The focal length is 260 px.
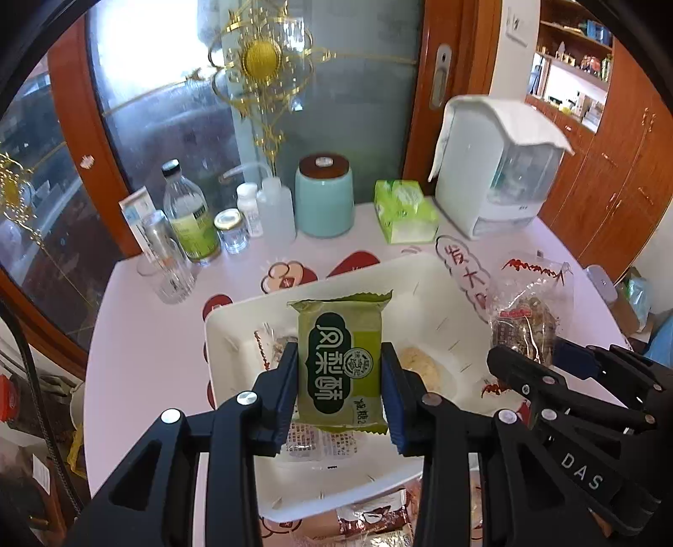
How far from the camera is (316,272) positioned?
44.0 centimetres

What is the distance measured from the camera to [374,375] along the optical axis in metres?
0.104

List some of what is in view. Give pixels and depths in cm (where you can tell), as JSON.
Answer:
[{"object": "pink table", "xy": [144, 346], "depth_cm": 34.0}, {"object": "white tray", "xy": [227, 332], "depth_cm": 31.6}, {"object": "pale round cake", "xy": [420, 367]}, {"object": "green snack packet", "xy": [340, 365], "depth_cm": 10.6}, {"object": "small clear-wrapped snack", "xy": [273, 347]}]

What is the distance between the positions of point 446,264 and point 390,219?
0.135 meters

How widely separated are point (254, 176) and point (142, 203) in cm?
23.3

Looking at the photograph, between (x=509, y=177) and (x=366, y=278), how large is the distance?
368mm

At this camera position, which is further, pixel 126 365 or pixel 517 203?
pixel 517 203

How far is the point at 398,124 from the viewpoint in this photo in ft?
1.531

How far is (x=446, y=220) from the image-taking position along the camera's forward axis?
53.5cm

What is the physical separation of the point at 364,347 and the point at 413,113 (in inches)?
20.76

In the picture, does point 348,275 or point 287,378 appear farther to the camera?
point 348,275

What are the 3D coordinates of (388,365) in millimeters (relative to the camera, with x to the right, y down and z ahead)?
(22, 32, 99)

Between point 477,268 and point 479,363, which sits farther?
point 477,268

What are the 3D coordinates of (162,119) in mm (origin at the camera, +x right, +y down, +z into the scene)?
(-298, -287, 305)

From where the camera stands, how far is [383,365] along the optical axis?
0.339 ft

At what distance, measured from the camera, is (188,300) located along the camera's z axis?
39.9 cm

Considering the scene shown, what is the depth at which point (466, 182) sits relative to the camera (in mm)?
423

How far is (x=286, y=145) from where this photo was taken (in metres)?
0.441
